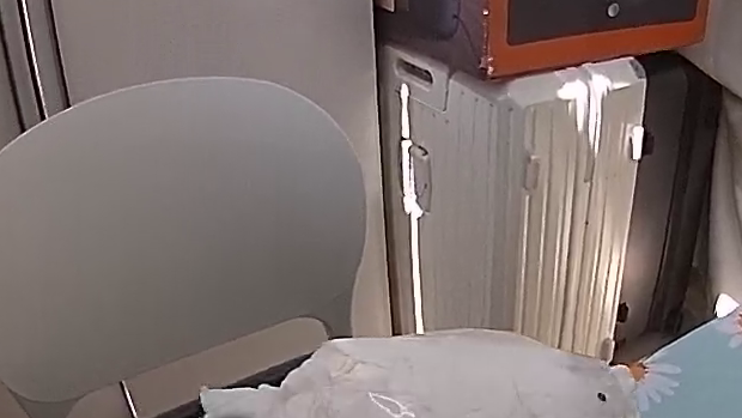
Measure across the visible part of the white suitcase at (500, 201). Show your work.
True size ~ 39.3 cm
Edges: (387, 194), (630, 209)
Size in the image = sqrt((630 - 387)**2 + (209 - 194)**2) = 243 px
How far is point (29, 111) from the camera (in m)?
0.814
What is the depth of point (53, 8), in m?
0.768
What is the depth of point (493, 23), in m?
0.855
